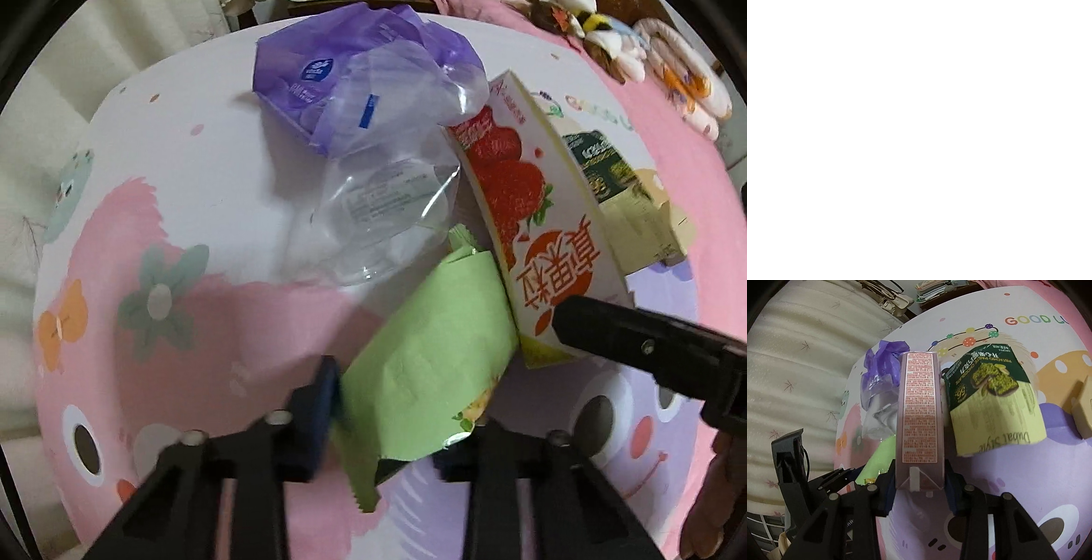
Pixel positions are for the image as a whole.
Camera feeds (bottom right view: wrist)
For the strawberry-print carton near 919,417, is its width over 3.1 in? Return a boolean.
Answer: False
